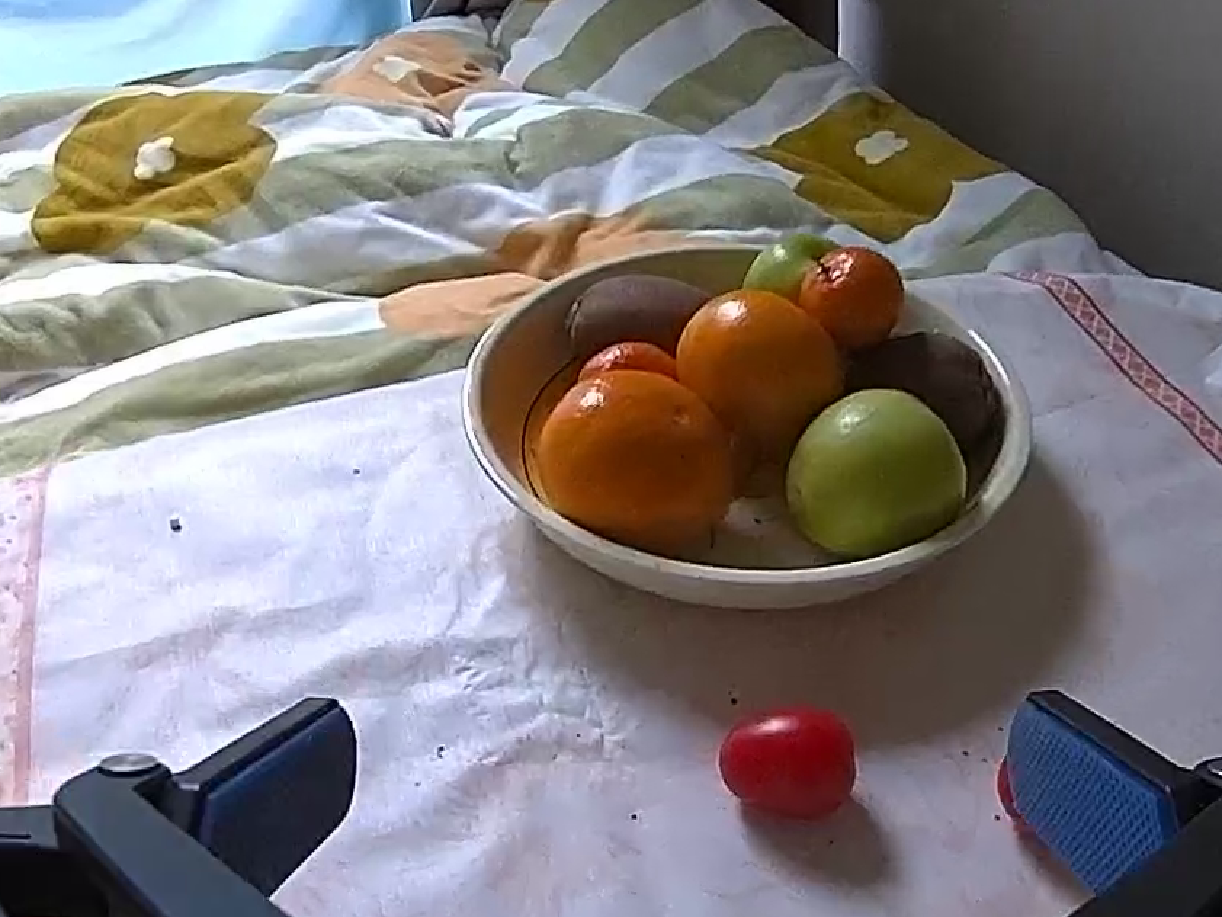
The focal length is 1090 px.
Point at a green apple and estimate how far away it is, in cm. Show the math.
Location: (881, 467)
Opposite edges: (790, 507), (953, 437)
Size in pixels = √((953 - 790)² + (507 - 437)²) = 177 px
Physical size ≈ 5.5 cm
Distance = focal length · physical size / size in pixels = 1090 · 5.5 / 177 = 33.9 cm
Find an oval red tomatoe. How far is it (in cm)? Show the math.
Location: (783, 762)
Opposite edges: (718, 762), (855, 762)
Size in pixels = 855 - 718 = 137 px
Physical size ≈ 3.6 cm
Distance = focal length · physical size / size in pixels = 1090 · 3.6 / 137 = 28.6 cm
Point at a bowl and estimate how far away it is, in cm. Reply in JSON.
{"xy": [751, 579], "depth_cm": 30.5}
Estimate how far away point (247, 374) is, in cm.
71.6
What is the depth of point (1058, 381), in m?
0.450
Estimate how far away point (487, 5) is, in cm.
130.0
